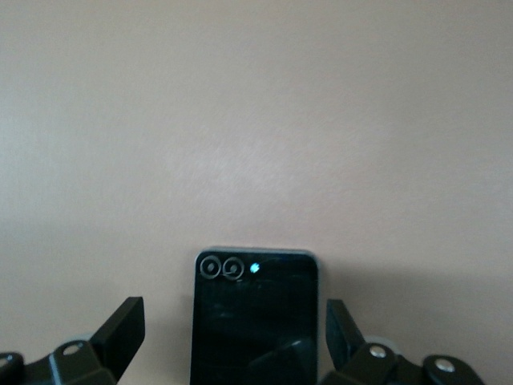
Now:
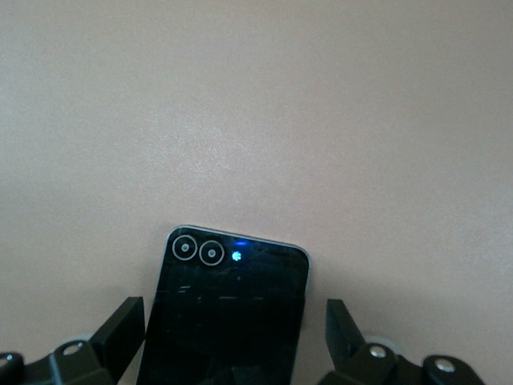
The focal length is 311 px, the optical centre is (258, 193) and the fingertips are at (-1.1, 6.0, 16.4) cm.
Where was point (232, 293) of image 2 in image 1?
[255, 300]
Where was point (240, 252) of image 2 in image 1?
[257, 264]
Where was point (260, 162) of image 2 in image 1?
[264, 182]
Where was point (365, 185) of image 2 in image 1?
[360, 187]
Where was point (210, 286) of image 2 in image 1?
[236, 296]
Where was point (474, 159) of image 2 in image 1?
[461, 145]
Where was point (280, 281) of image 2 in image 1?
[294, 284]
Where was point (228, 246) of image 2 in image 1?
[246, 261]
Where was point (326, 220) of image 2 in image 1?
[330, 224]
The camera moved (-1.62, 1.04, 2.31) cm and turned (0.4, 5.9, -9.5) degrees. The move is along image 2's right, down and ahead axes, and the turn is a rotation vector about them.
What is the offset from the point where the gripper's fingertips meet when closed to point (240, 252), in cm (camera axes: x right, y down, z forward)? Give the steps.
Same point in image 1: (257, 264)
Lens distortion: small
Corrected for the turn = (257, 264) rotated by (-0.4, -5.9, 9.5) degrees = (213, 263)
Parallax in x = 213 - 240 = -27 px
Pixels from centre = 213 - 258 = -45 px
Depth = (focal length * move right - pixels from centre * move ahead) / parallax = (311 * (-1.62) - (-45) * 2.31) / (-27) = (-503.82 - (-103.95)) / (-27) = -399.87 / (-27) = 14.8 cm
Right of the camera = (x - centre x) * depth / focal length = (240 - 258) * 14.8 / 311 = -0.9 cm
Down from the camera = (y - centre y) * depth / focal length = (252 - 193) * 14.8 / 311 = 2.8 cm
From the fingertips = (right, down, depth) - fingertips = (-0.9, 2.8, 14.8) - (-1.1, 6.0, 16.4) = (0.2, -3.2, -1.6) cm
Would closing now pinch that exact spot? no
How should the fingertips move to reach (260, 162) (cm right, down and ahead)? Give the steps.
Same point in image 1: (264, 182)
Lens distortion: small
Corrected for the turn = (264, 182) rotated by (-0.4, -5.9, 9.5) degrees = (234, 183)
Parallax in x = 234 - 260 = -26 px
Pixels from centre = 234 - 258 = -24 px
Depth = (focal length * move right - pixels from centre * move ahead) / parallax = (311 * (-1.62) - (-24) * 2.31) / (-26) = (-503.82 - (-55.44)) / (-26) = -448.38 / (-26) = 17.2 cm
Right of the camera = (x - centre x) * depth / focal length = (260 - 258) * 17.2 / 311 = 0.1 cm
Down from the camera = (y - centre y) * depth / focal length = (162 - 193) * 17.2 / 311 = -1.7 cm
From the fingertips = (right, down, depth) - fingertips = (0.1, -1.7, 17.2) - (-1.1, 6.0, 16.4) = (1.2, -7.7, 0.8) cm
Would closing now pinch that exact spot? no
